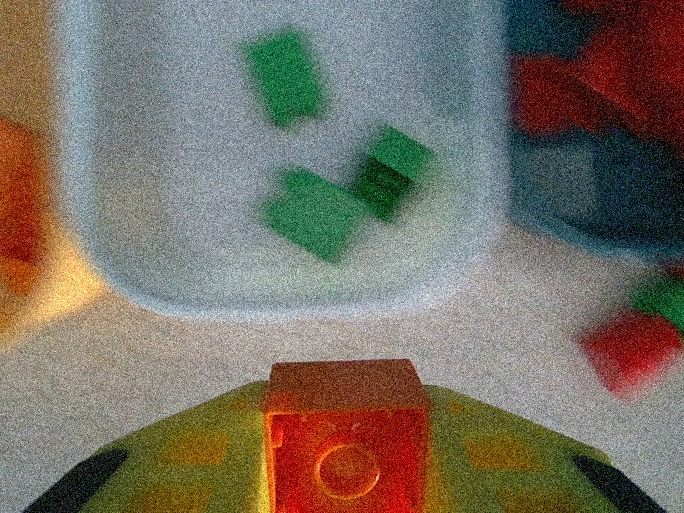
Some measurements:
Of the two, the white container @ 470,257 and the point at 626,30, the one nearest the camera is the white container @ 470,257.
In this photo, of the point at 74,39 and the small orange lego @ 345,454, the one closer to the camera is the small orange lego @ 345,454.
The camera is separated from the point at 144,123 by 20 centimetres.
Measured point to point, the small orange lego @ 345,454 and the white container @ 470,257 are 10 centimetres apart.
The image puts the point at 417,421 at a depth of 7 centimetres.
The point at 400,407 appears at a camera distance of 8 centimetres.
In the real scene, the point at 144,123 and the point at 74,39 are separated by 5 centimetres, point to point.
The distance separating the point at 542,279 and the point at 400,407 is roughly 17 centimetres.
